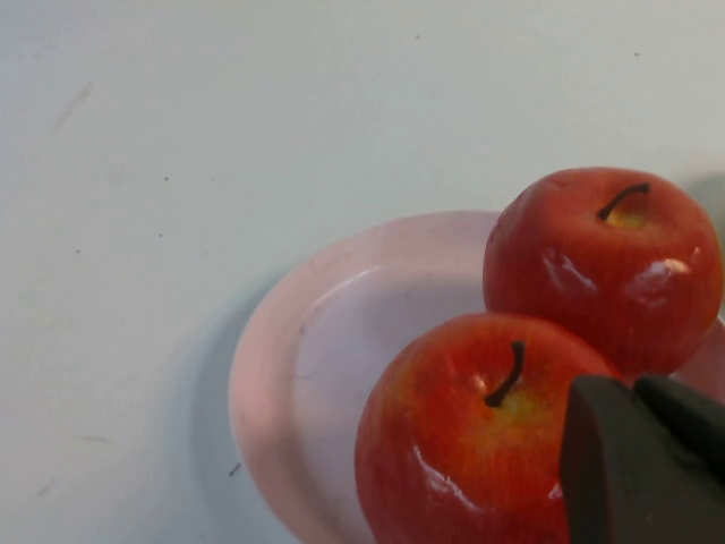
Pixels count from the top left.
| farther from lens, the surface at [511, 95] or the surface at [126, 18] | The surface at [126, 18]. |
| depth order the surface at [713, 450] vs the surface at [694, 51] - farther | The surface at [694, 51]. |
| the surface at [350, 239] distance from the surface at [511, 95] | 0.183 meters. |
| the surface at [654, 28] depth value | 0.489 meters. |
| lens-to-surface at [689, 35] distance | 0.478 meters. |
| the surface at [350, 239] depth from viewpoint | 0.324 meters. |
